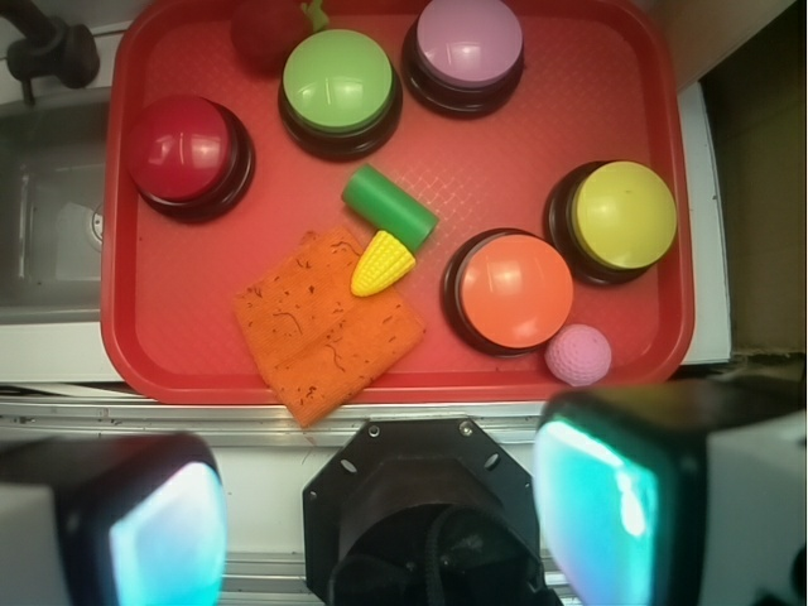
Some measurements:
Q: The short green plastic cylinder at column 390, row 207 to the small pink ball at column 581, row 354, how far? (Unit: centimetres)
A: Close to 15.0 cm.
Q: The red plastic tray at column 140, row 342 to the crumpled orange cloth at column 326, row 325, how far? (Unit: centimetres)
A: Close to 13.2 cm.
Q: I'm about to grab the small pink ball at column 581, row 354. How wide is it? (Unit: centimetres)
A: 4.0 cm wide.
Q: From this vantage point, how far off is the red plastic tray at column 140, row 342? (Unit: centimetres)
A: About 28.2 cm from the camera.
